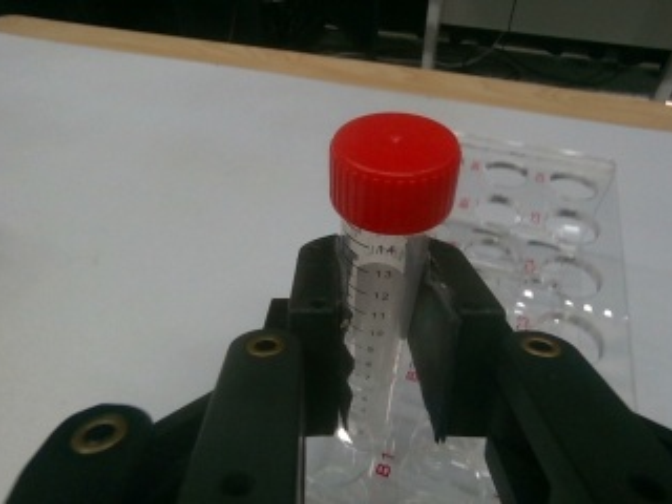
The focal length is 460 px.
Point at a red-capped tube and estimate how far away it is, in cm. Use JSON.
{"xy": [393, 175], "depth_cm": 5.5}
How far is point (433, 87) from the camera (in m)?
0.427
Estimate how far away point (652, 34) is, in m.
1.354
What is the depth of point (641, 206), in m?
0.267
